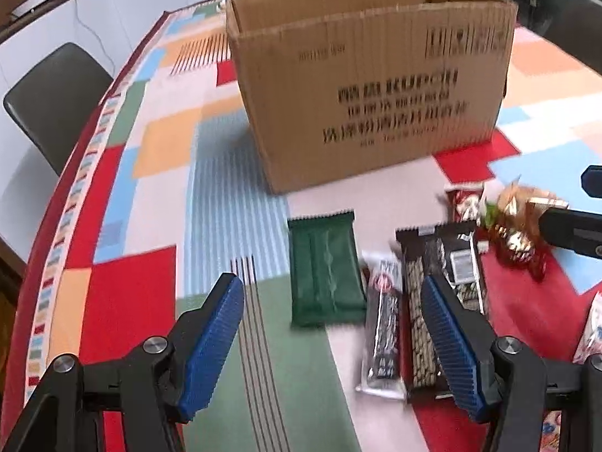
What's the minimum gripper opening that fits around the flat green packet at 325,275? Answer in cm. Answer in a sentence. It measures about 5.0 cm.
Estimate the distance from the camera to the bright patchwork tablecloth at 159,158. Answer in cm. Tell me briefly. Maybe 37.0 cm.
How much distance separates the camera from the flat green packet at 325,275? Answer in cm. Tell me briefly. 23.5 cm or so.
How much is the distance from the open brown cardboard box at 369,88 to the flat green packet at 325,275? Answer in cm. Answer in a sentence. The distance is about 14.1 cm.
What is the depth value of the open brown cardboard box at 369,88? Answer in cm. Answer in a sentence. It's roughly 24.7 cm from the lens.
